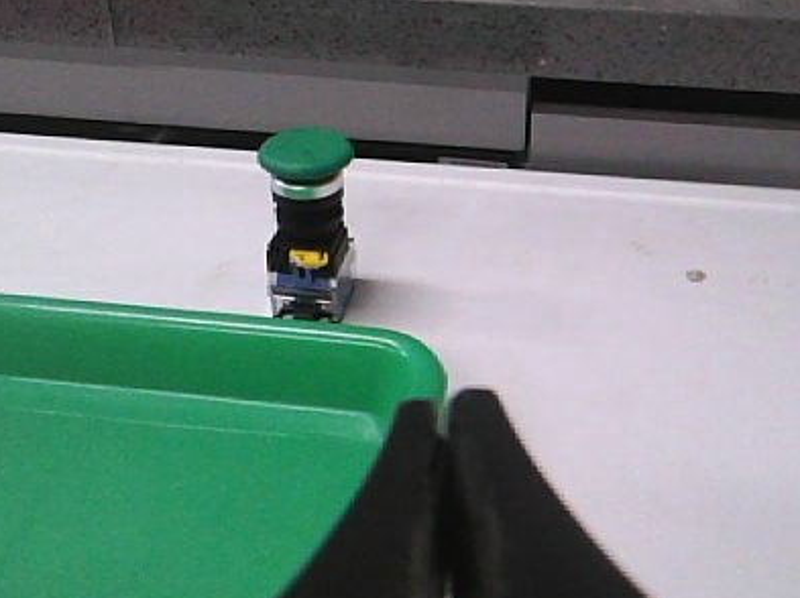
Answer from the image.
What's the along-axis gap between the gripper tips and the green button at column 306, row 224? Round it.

approximately 11 in

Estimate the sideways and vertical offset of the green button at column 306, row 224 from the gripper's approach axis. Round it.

left 2 in, down 3 in

